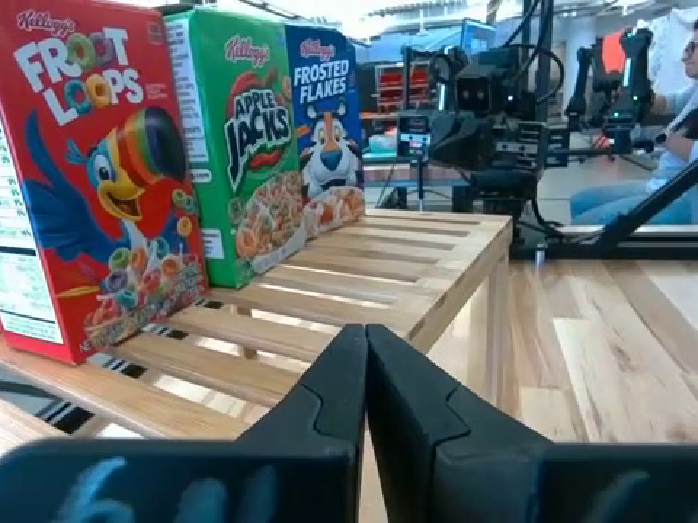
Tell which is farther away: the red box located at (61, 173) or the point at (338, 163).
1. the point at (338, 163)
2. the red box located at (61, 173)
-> 1.
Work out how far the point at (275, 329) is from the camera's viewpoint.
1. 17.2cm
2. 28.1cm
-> 1.
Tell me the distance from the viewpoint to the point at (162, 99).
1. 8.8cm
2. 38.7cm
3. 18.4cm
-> 3.
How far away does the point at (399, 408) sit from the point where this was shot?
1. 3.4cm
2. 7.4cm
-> 2.
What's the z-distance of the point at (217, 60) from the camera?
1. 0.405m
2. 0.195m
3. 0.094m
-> 2.
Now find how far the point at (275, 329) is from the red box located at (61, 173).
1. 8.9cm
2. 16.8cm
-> 1.
